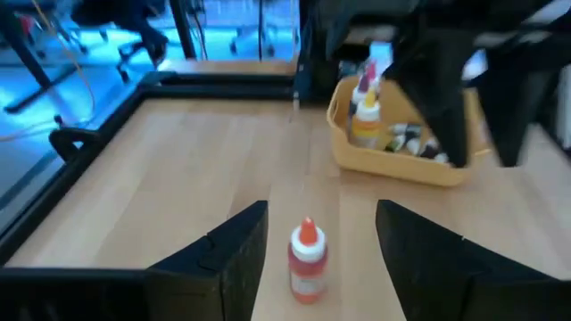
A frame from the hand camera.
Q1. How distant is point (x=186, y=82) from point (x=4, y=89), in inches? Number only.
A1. 108.7

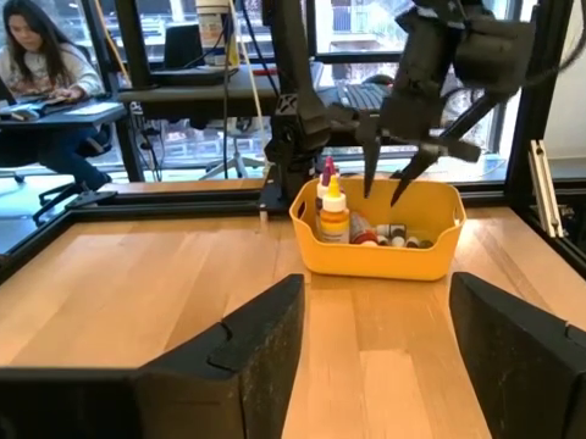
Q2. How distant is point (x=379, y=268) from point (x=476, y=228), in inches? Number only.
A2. 8.3

